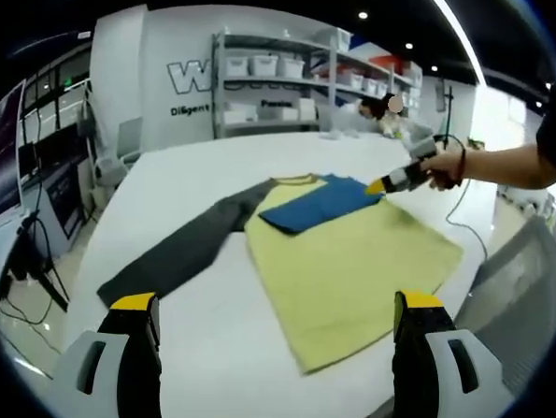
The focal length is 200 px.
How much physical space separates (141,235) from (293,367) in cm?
33.4

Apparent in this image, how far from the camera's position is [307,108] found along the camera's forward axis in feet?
7.804

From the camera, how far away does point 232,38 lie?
1.611 metres

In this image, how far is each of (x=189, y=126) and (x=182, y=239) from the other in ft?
8.236

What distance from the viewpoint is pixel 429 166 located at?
11.37 inches

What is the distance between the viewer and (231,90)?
231.6 cm

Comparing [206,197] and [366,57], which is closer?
[206,197]

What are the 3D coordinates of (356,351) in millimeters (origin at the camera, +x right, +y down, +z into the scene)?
(81, 148, 156)

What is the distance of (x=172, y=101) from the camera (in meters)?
2.024

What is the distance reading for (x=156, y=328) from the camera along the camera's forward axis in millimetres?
78

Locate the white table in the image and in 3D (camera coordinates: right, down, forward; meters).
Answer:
(208,355), at (-0.069, 0.148, 0.151)

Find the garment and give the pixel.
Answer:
(330, 263)

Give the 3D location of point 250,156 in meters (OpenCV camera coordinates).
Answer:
(-0.102, -0.197, 0.727)

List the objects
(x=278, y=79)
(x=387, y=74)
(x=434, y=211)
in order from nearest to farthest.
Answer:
1. (x=434, y=211)
2. (x=278, y=79)
3. (x=387, y=74)

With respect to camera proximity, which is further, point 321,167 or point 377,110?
point 377,110

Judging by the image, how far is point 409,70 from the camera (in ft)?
10.220

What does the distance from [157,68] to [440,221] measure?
294.1 cm

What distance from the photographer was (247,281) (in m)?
0.244

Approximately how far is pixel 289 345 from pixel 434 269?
258 mm
